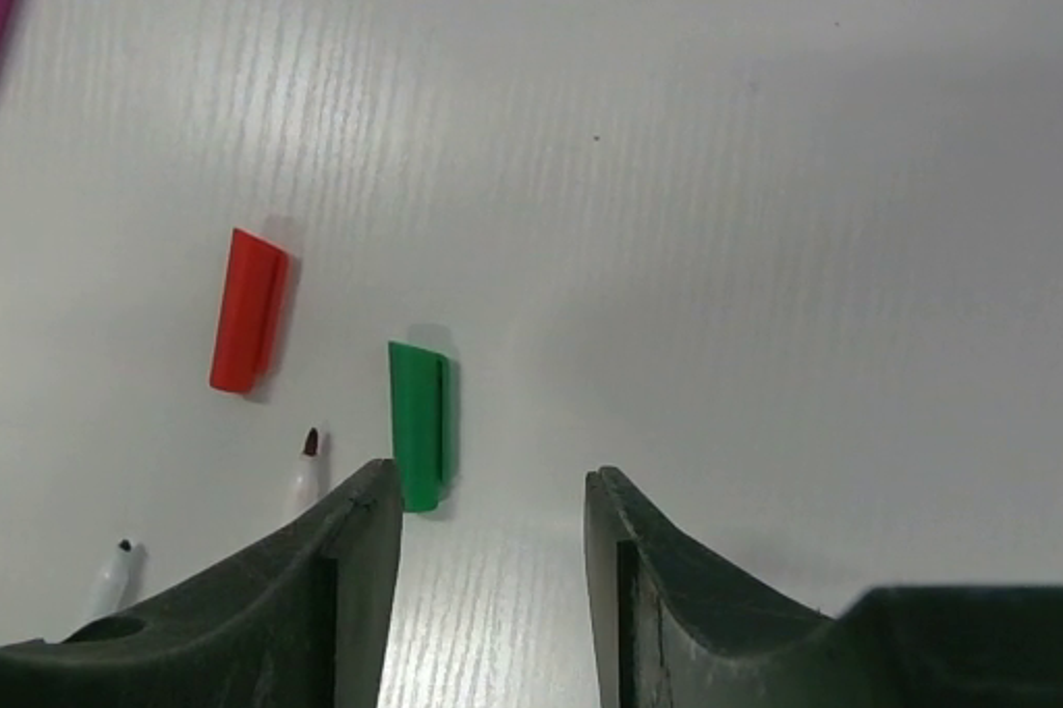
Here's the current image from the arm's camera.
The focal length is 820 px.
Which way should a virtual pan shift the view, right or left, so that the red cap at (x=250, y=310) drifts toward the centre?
left
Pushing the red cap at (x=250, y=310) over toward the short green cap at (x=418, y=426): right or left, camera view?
right
